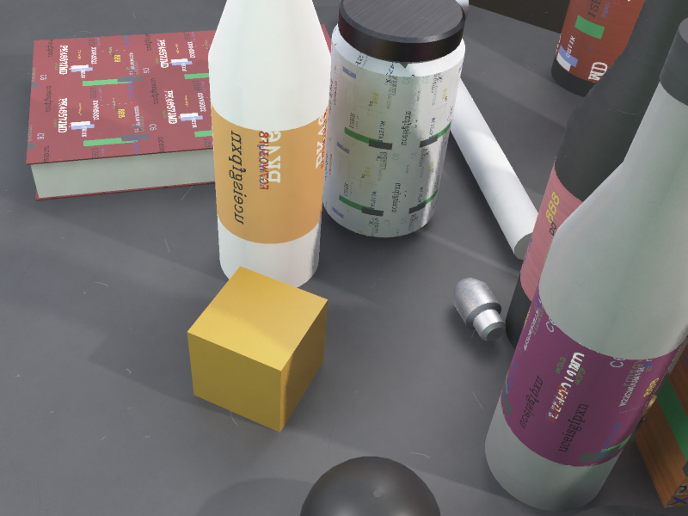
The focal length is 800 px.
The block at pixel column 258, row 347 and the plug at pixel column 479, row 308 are 5.3 inches apart.
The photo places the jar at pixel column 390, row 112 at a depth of 17.2 inches.
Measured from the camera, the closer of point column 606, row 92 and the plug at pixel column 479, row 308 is point column 606, row 92.
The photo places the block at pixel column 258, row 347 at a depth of 14.8 inches.
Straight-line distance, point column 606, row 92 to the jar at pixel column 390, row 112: 5.0 inches.
